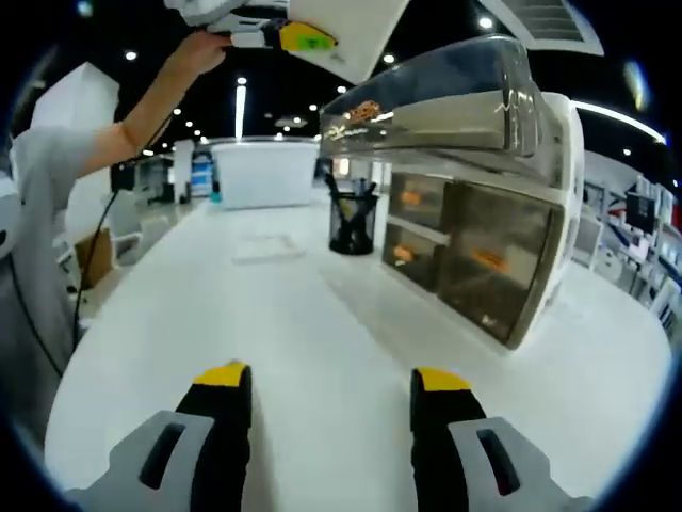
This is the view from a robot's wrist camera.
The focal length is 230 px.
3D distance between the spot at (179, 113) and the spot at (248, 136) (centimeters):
205
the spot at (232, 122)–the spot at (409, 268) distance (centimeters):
594
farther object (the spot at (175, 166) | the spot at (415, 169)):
spot at (175, 166)
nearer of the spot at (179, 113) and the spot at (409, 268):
spot at (409, 268)
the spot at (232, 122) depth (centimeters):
433
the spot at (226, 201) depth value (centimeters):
73
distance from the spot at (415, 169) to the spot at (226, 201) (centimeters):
70
